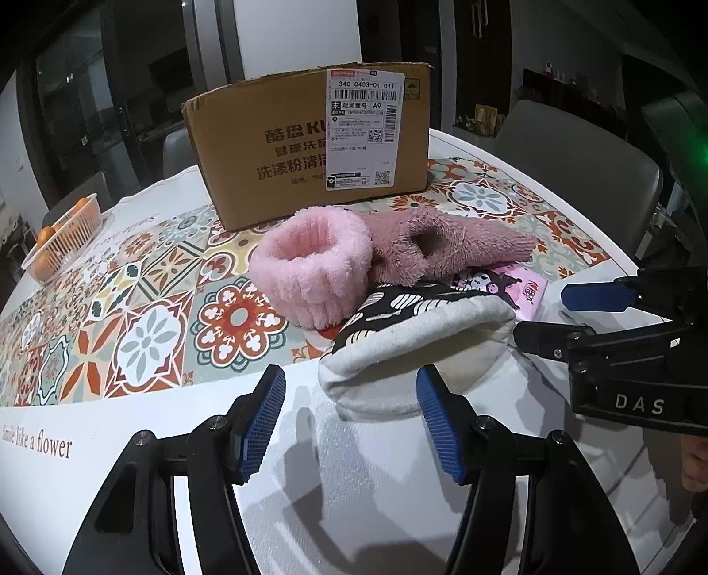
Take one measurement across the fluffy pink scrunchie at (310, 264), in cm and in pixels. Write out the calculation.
Real size: about 7.0 cm
Opposite edges: (270, 301), (369, 232)
Apparent size = sqrt((369 - 270)^2 + (301 - 232)^2) = 121 px
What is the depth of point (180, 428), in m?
0.128
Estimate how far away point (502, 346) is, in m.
0.136
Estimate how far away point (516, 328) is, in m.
0.130
